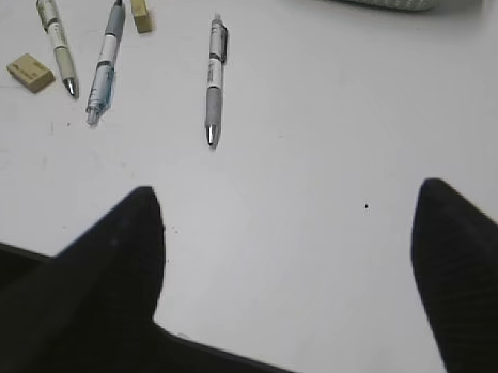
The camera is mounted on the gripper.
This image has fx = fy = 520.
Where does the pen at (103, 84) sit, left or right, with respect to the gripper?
Pretty sure it's left.
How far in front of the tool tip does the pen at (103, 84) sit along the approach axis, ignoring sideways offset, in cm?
30.8 centimeters in the pointing direction.
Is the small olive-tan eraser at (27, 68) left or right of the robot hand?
Left, that's it.
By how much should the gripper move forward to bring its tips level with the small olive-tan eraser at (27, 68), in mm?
It's 314 millimeters.
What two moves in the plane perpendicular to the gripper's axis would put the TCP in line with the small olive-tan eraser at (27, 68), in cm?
The gripper should go 21.0 centimeters to the left and 7.5 centimeters down.
